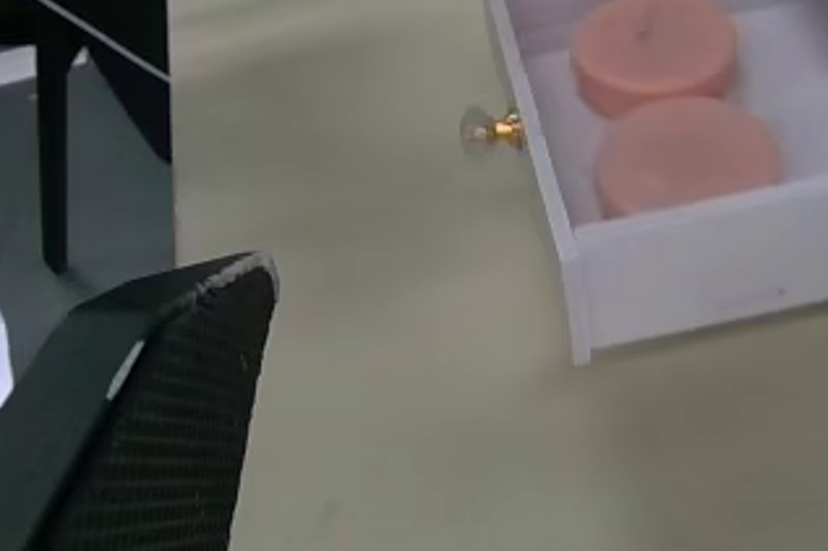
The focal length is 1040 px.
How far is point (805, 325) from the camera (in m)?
0.362
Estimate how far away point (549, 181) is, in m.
0.267
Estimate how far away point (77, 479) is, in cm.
6.1
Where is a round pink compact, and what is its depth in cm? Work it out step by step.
Pixel: (659, 43)
Edges: (573, 65), (734, 32)
Size in the image = √((734 - 573)² + (65 - 32)²) = 164 px
Actual size ≈ 5.4 cm
Depth = focal length · actual size / size in the image = 1040 · 5.4 / 164 = 34.2 cm
